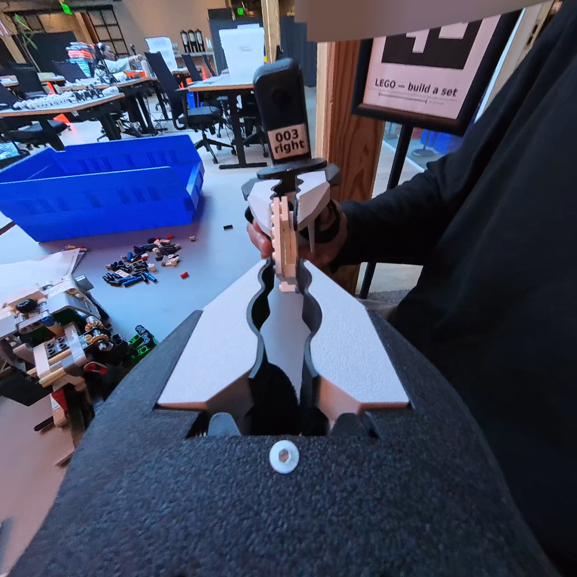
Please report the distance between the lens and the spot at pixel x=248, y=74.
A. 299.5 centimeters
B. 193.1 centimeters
A

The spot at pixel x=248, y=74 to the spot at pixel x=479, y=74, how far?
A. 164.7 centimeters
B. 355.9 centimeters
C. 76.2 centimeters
B

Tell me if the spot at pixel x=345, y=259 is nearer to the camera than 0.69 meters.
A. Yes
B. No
A

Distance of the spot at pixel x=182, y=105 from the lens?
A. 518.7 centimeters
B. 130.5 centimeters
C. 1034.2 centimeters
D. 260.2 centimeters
D

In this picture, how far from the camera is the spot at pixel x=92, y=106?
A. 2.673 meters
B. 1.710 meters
A

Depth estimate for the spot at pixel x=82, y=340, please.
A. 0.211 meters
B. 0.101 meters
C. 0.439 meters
A

